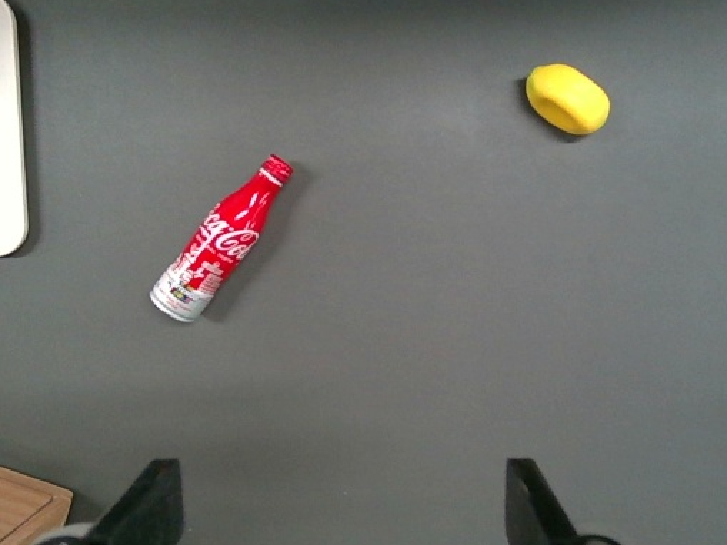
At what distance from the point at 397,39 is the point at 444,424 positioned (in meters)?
0.42

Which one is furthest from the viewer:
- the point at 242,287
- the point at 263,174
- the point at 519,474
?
the point at 242,287

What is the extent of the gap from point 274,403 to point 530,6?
0.50m

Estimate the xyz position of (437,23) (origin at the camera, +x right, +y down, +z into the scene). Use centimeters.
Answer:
(7.6, -25.6, 56.6)

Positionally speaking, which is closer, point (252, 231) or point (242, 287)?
point (252, 231)

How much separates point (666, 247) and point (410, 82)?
0.33m

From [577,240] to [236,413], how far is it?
0.42 m

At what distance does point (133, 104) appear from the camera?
0.58 meters

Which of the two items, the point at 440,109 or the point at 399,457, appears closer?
the point at 440,109

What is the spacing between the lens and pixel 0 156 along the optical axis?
60.0 centimetres

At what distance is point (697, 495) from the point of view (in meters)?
0.62

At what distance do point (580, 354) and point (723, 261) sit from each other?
0.18 metres

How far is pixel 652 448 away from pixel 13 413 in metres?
0.72

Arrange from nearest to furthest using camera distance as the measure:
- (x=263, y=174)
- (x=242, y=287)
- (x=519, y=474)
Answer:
(x=519, y=474), (x=263, y=174), (x=242, y=287)

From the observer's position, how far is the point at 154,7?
570mm

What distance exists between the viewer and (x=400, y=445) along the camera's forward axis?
62.1 centimetres

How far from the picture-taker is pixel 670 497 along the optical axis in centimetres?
61.8

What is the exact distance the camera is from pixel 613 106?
566 mm

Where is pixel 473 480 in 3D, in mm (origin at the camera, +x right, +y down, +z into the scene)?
(126, 238, 623)

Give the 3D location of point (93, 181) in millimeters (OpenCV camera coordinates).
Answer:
(-289, -97, 591)

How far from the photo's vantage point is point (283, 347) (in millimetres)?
610

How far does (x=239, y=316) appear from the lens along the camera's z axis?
1.986ft

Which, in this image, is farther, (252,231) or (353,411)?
(353,411)
